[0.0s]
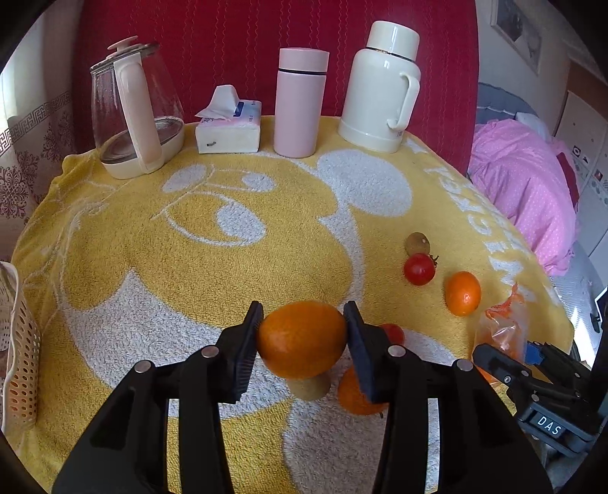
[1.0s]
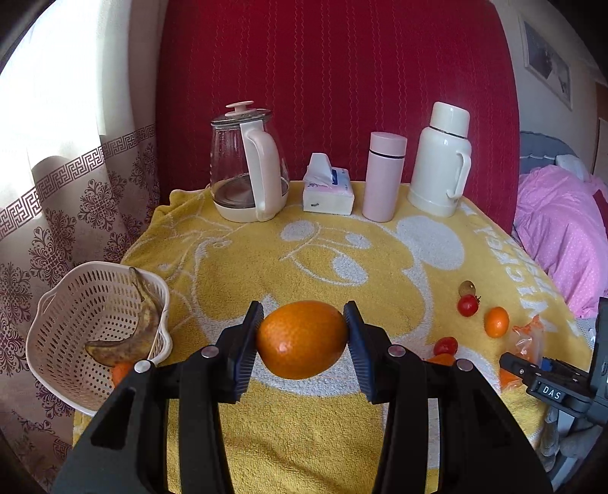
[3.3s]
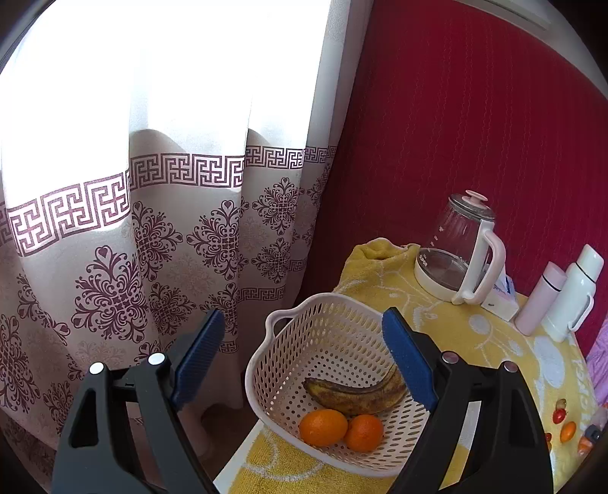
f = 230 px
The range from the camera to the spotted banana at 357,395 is 7.6 inches.
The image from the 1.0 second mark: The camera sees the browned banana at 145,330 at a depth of 7.3 inches.
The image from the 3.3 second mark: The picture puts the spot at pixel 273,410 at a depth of 7.3 inches.
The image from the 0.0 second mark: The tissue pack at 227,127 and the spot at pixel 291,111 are 3.6 inches apart.
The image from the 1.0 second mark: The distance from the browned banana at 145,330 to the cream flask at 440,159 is 21.5 inches.
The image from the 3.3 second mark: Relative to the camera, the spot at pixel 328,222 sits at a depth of 38.6 inches.
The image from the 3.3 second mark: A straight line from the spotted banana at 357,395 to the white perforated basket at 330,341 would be 3.1 inches long.
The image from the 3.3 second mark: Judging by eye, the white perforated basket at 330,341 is 10.3 inches from the camera.
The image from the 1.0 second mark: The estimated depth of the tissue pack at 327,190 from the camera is 16.2 inches.
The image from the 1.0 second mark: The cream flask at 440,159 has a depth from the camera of 15.2 inches.
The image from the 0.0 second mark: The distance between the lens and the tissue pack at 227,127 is 11.1 inches.
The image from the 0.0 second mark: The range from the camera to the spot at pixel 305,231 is 8.8 inches.
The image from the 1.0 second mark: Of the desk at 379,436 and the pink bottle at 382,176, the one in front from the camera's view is the desk.
